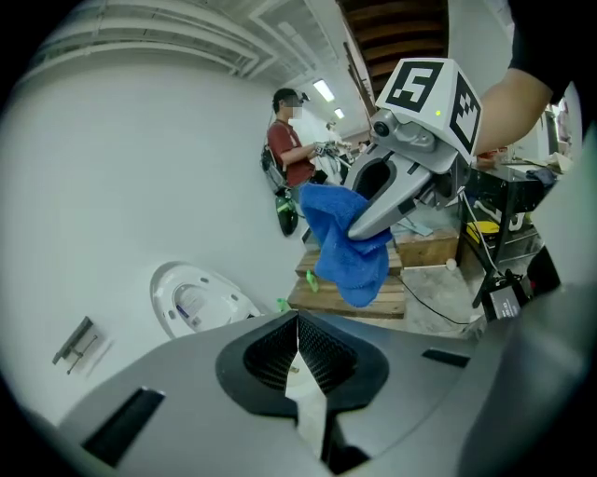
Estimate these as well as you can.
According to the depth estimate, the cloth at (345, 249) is 16 centimetres from the camera.
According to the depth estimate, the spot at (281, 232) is 139 centimetres from the camera.
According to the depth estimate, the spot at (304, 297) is 126 centimetres from the camera.
